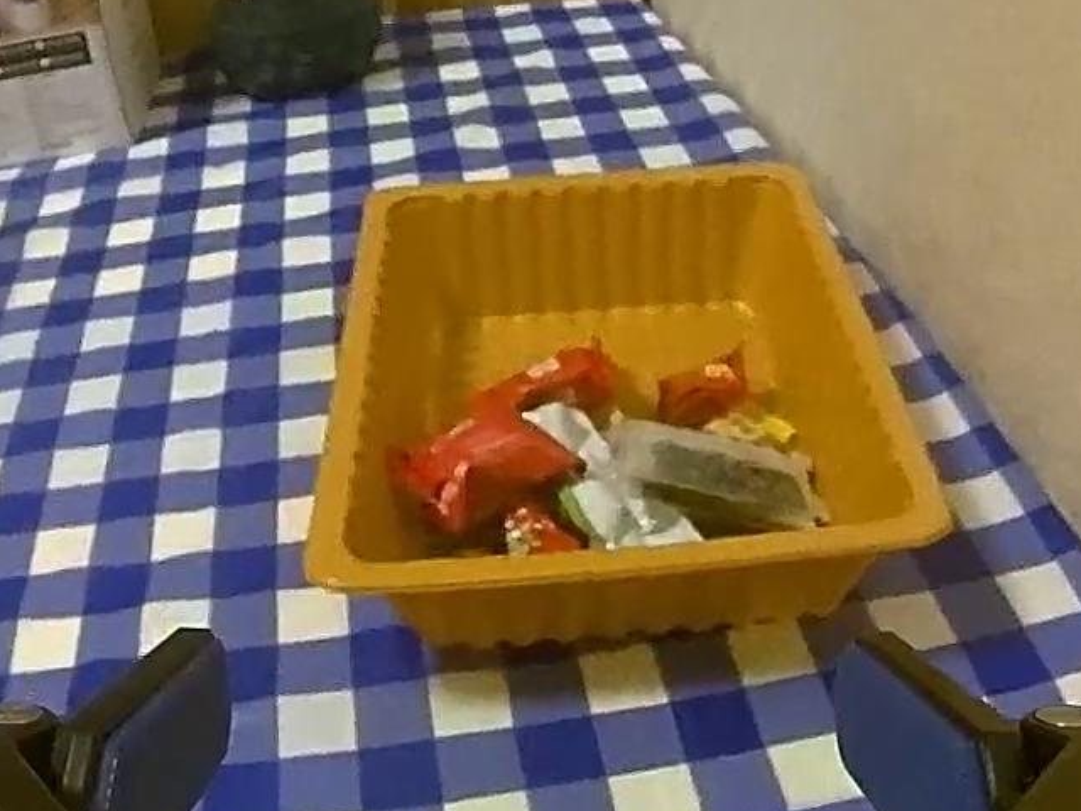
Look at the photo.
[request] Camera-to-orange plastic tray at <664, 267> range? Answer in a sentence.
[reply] The camera is 63.0 cm from the orange plastic tray at <664, 267>.
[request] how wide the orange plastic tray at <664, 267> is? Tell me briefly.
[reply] Something like 21.6 cm.
